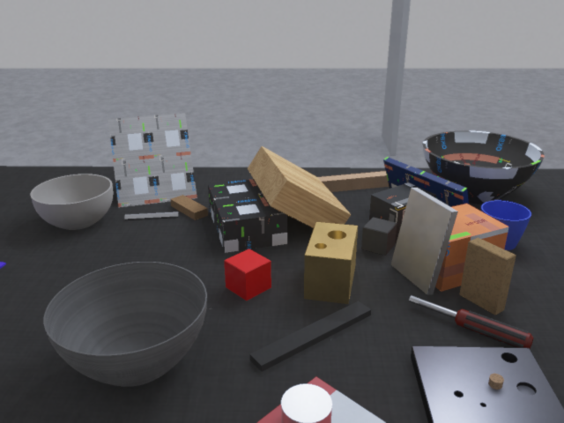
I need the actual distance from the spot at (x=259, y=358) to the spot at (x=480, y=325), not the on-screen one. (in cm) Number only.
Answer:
21
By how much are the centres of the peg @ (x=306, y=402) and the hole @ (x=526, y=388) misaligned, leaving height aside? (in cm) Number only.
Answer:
18
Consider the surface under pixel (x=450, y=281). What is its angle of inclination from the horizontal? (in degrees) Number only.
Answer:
90
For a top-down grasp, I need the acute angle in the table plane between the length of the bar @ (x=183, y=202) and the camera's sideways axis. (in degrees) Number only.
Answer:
48
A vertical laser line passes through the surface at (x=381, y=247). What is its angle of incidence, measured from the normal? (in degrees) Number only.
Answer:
90
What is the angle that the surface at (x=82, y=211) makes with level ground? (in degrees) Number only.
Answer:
82
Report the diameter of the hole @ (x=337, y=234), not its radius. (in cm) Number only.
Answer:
2
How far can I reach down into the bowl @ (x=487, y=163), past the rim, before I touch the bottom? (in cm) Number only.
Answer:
6
